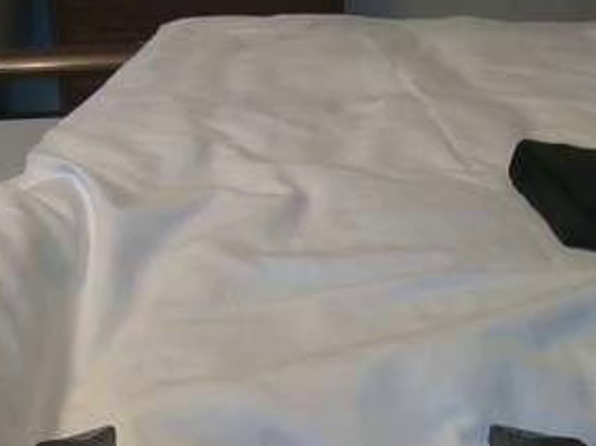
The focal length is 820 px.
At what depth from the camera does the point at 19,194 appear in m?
0.557

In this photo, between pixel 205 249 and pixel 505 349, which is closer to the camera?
pixel 505 349

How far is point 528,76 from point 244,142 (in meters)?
0.455

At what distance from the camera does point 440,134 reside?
0.739 metres

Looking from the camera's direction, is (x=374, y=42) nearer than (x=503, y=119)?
No

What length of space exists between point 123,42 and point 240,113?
99.98 inches

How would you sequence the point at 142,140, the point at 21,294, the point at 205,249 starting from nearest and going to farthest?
the point at 21,294, the point at 205,249, the point at 142,140

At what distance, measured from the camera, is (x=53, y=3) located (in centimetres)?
314.4

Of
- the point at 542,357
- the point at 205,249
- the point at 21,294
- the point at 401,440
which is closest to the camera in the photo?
the point at 401,440

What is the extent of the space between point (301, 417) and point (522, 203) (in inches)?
11.35

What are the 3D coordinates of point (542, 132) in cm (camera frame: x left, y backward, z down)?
(-22.2, -76.4, -8.2)

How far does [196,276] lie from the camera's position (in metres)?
0.450

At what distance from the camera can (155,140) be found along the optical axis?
732 mm

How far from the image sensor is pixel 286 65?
1.138m

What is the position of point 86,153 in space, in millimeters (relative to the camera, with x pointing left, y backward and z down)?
(181, -700, -59)

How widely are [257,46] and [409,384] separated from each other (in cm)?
107.1

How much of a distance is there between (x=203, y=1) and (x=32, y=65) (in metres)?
1.485

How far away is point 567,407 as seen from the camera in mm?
335

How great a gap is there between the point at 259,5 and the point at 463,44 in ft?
6.667

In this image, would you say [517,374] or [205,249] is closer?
[517,374]

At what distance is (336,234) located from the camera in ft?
1.637

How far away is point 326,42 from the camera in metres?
1.327

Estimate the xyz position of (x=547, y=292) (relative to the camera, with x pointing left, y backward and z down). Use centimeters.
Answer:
(-12.5, -41.8, 3.5)
